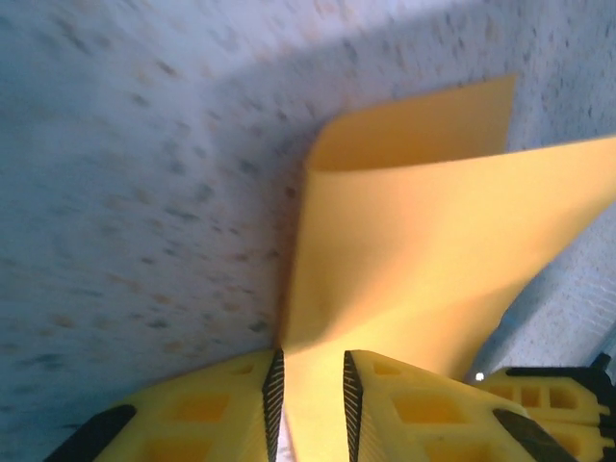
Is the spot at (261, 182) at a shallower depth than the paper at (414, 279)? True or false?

True.

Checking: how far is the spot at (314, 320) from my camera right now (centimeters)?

Depth: 9.4 cm.

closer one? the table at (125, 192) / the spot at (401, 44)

The table at (125, 192) is in front.

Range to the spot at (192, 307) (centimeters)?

Estimated at 7.3 cm.

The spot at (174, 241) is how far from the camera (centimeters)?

The spot at (174, 241) sits about 6.6 cm away.

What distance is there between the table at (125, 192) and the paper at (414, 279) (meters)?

I'd say 0.084 m.

